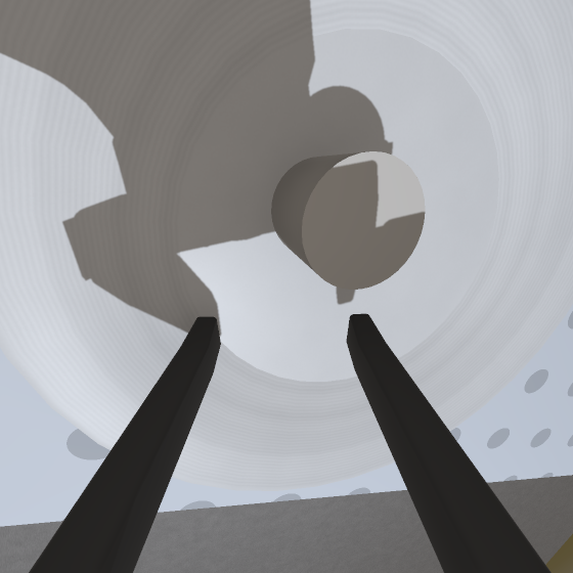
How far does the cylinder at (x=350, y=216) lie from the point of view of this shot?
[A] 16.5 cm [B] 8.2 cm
[B] 8.2 cm
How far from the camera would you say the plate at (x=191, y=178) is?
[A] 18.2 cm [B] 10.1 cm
[B] 10.1 cm
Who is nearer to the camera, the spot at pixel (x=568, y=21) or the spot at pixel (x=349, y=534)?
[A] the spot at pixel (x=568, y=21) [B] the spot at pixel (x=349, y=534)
[A] the spot at pixel (x=568, y=21)
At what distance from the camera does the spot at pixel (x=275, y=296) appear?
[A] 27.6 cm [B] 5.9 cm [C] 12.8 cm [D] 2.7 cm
[C] 12.8 cm
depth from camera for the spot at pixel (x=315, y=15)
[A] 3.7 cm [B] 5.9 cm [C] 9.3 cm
[C] 9.3 cm
